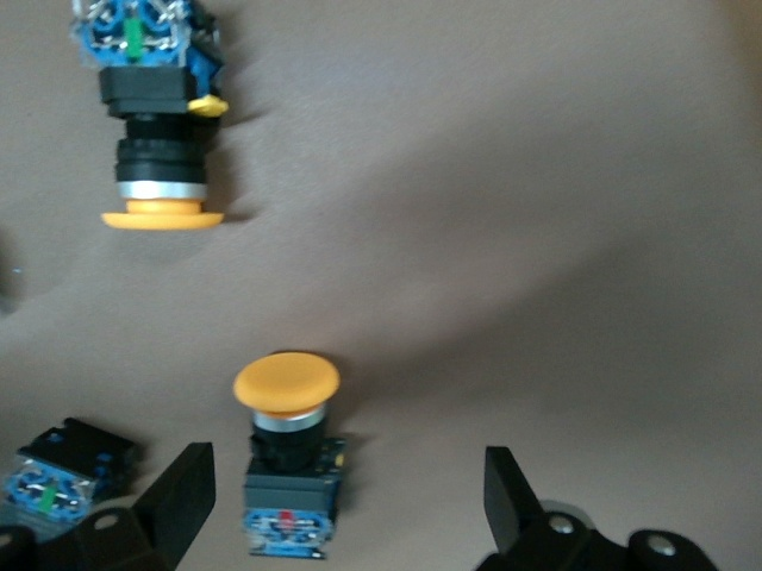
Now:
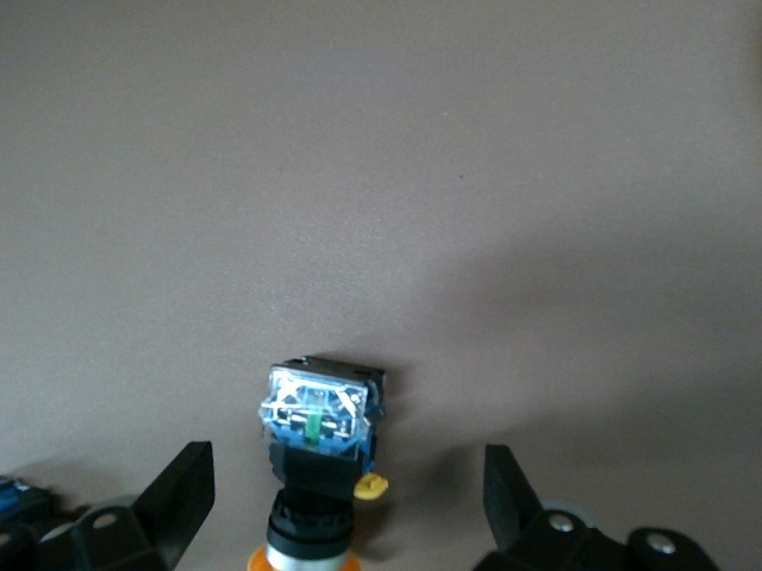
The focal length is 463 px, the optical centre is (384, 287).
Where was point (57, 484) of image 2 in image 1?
out of view
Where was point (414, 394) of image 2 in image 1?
[248, 45]
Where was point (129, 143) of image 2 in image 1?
out of view
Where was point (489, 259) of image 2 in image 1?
out of view
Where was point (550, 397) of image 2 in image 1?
[376, 22]
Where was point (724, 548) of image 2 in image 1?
[534, 138]
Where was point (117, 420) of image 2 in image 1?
out of view
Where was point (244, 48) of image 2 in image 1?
out of view
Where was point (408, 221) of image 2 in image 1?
out of view
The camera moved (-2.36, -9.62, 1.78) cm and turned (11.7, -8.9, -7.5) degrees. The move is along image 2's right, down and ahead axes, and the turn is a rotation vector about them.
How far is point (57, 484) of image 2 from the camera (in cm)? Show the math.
Match in image 1: out of view, so can't triangulate
Depth ≈ 20.7 cm
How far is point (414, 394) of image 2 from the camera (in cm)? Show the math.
Match in image 1: (248, 45)
Lens distortion: small
Without the rotation = (248, 45) rotated by (-11.7, 8.9, 7.5) degrees = (354, 150)
Parallax in y = 150 − 394 = -244 px
Pixels from centre = 150 − 287 = -137 px
Depth = (focal length × move down − pixels from centre × move ahead) / parallax = (463 × (-9.62) − (-137) × 1.78) / (-244) = (-4454.06 − (-243.86)) / (-244) = -4210.2 / (-244) = 17.3 cm
